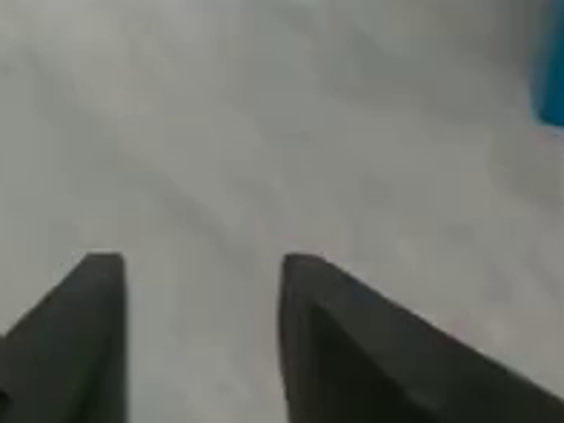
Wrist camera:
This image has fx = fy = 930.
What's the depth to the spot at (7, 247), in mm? 219 millimetres
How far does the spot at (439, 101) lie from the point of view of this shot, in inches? 7.5 inches
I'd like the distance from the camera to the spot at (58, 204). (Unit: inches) 8.4 inches
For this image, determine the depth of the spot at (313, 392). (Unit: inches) 3.7 inches
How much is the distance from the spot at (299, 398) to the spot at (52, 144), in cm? 12.7 centimetres
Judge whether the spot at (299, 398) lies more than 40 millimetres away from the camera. yes
